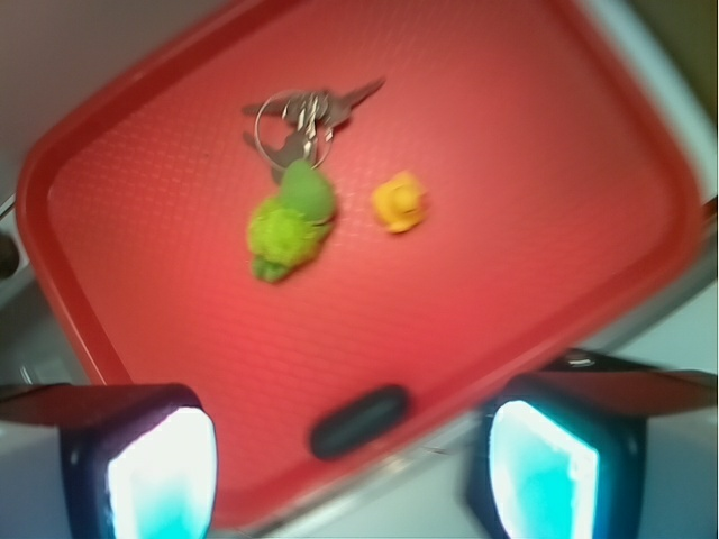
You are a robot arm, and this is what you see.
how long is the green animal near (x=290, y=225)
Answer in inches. 2.9 in
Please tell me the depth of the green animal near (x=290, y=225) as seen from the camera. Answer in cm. 21.1 cm
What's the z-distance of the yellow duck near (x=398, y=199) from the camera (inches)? 8.5 in
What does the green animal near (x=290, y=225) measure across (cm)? 4.4 cm
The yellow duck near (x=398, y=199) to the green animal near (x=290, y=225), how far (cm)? 6.4 cm
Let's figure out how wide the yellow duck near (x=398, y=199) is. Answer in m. 0.031 m
